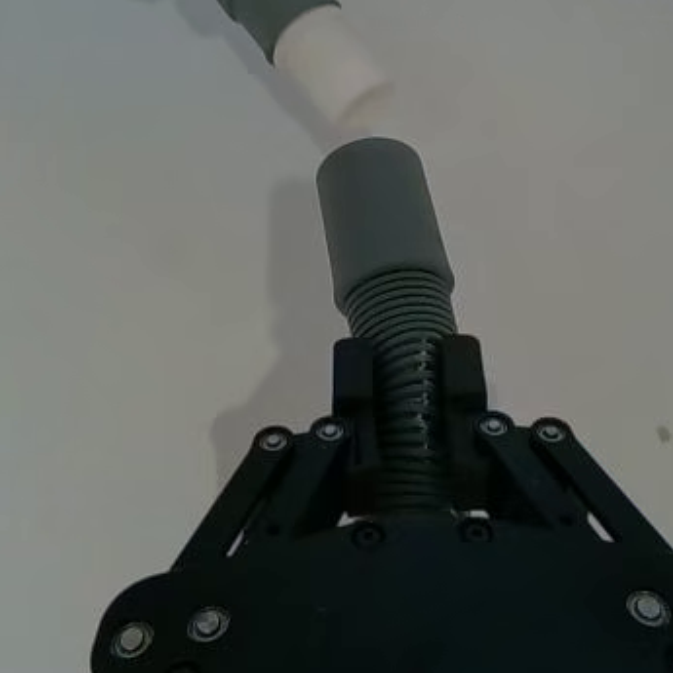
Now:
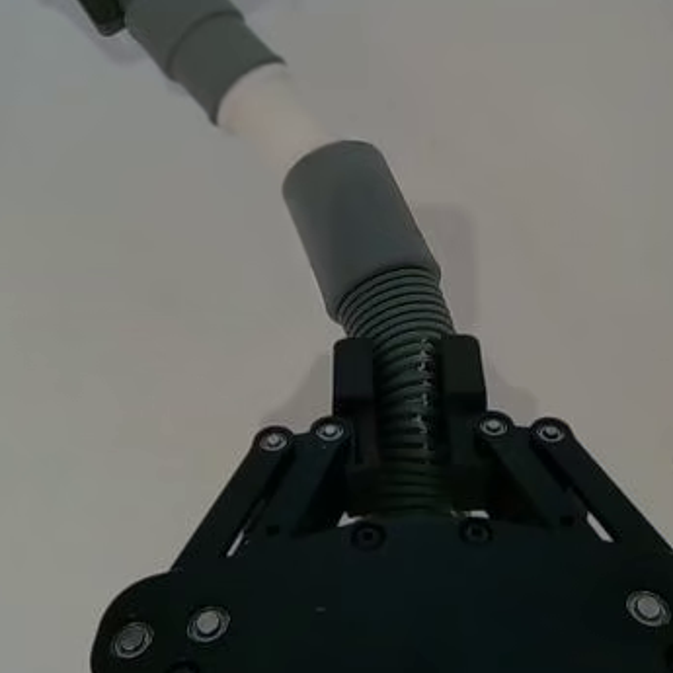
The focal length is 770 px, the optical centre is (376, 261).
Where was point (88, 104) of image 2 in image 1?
[99, 46]
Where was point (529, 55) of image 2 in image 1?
[544, 34]
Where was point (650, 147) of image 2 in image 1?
[657, 136]
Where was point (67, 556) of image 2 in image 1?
[67, 520]
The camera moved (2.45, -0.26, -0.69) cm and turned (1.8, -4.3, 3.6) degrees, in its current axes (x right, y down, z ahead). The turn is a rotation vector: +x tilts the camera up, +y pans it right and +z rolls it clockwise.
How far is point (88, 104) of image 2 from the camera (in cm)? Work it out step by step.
Same point in image 1: (99, 46)
Lens distortion: small
Corrected for the turn = (99, 46) rotated by (-1.8, 4.3, -3.6) degrees = (153, 92)
Disparity in x = 153 - 88 = 65 px
Pixels from centre = 153 - 376 = -223 px
Depth = (focal length * move right - pixels from centre * move ahead) / disparity = (770 * 2.45 - (-223) * (-0.69)) / 65 = (1886.5 - 153.87) / 65 = 1732.63 / 65 = 26.7 cm
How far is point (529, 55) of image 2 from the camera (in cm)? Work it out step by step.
Same point in image 1: (544, 34)
Lens distortion: small
Corrected for the turn = (544, 34) rotated by (-1.8, 4.3, -3.6) degrees = (590, 44)
Disparity in x = 590 - 529 = 61 px
Pixels from centre = 590 - 376 = 214 px
Depth = (focal length * move right - pixels from centre * move ahead) / disparity = (770 * 2.45 - 214 * (-0.69)) / 61 = (1886.5 - (-147.66)) / 61 = 2034.16 / 61 = 33.3 cm
